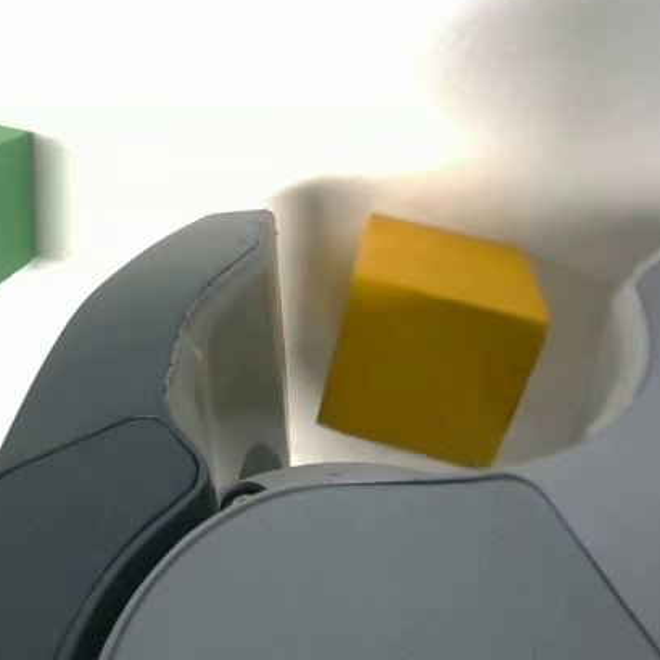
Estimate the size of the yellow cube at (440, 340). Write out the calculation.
Physical size ≈ 5.2 cm
Edges: (413, 450), (466, 238)
Size in pixels = √((466 - 413)² + (450 - 238)²) = 219 px
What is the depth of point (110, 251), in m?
0.186
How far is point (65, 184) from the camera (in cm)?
18.0
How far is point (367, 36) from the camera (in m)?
0.144
